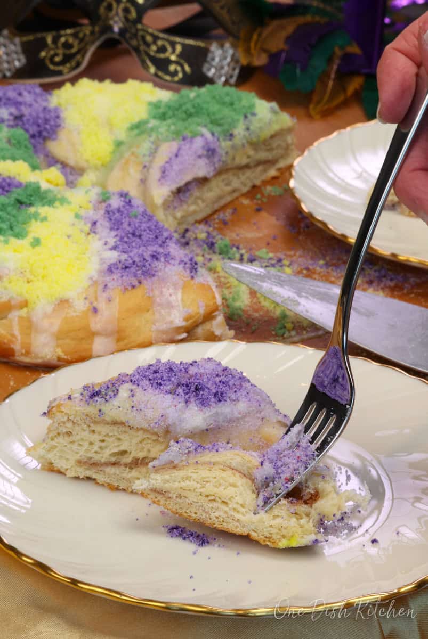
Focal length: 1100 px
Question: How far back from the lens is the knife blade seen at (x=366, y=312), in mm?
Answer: The knife blade seen at (x=366, y=312) appears at a camera distance of 513 millimetres.

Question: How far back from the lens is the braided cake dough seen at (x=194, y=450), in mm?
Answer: The braided cake dough seen at (x=194, y=450) appears at a camera distance of 420 millimetres.

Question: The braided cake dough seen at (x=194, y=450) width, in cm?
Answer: Edge to edge, the braided cake dough seen at (x=194, y=450) spans 6.1 centimetres.

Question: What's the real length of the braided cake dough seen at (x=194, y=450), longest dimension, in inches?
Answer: At full length, the braided cake dough seen at (x=194, y=450) measures close to 5.0 inches.

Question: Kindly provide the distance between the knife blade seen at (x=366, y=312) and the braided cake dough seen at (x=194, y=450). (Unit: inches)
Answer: Straight-line distance, the knife blade seen at (x=366, y=312) to the braided cake dough seen at (x=194, y=450): 5.2 inches.

